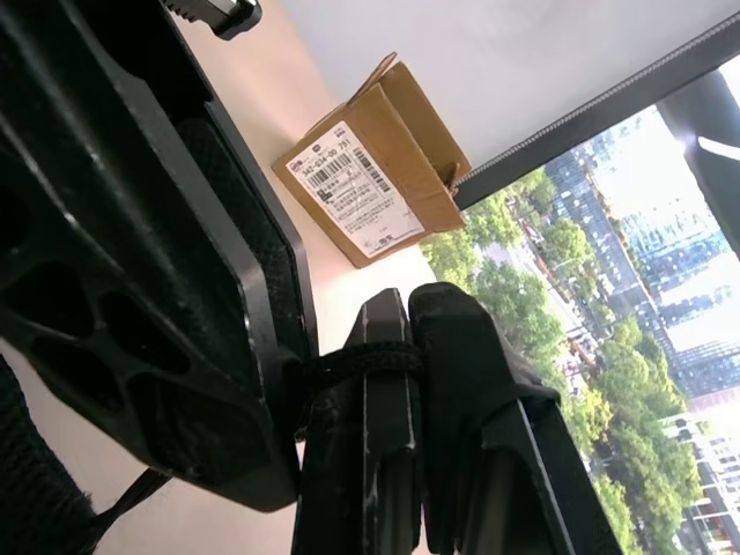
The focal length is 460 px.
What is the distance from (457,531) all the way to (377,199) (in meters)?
0.303

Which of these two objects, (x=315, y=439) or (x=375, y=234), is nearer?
(x=315, y=439)

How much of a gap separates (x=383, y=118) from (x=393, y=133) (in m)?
0.012

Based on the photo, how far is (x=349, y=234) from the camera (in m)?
0.371

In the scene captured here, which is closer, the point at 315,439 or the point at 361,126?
the point at 315,439

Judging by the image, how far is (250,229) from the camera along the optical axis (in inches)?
2.90

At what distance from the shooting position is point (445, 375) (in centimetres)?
6.1

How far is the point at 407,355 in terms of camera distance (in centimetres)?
6.4

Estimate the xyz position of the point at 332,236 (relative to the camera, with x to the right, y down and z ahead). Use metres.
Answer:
(-0.026, -0.033, 0.379)

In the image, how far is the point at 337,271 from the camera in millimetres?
390

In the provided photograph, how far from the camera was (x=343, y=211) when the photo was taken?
0.360 metres

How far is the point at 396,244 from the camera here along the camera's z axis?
36.9 cm

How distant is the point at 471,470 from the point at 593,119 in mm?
784

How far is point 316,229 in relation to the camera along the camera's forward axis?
0.379 meters

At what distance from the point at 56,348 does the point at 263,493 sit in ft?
0.119

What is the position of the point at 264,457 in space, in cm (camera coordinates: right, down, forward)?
(-1.5, 2.6, 6.6)

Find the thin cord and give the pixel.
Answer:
[357, 359]
